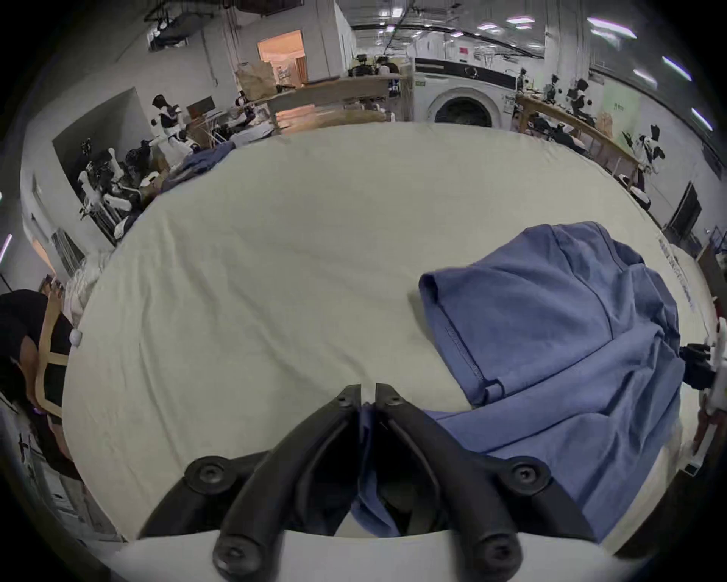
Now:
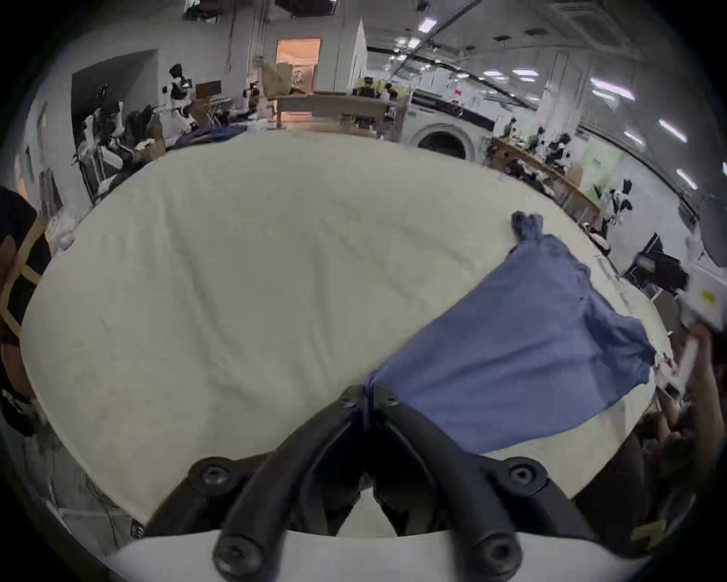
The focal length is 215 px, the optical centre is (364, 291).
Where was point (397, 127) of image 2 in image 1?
[407, 100]
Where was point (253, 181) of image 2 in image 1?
[228, 243]
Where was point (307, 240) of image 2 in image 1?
[300, 373]
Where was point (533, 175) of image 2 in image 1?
[558, 128]
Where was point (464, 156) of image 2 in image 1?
[488, 121]
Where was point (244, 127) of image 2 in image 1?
[232, 144]
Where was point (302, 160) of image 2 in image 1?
[291, 184]
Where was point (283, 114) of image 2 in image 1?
[279, 114]
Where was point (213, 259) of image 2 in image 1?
[195, 408]
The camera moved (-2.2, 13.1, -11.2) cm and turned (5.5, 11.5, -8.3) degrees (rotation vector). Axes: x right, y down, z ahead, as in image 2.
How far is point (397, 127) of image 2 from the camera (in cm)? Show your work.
Match in image 1: (407, 100)
Lens distortion: too large to triangulate
Depth by eye ~ 109.9 cm
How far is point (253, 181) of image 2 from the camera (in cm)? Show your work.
Match in image 1: (228, 243)
Lens distortion: too large to triangulate
Depth by eye ~ 33.5 cm
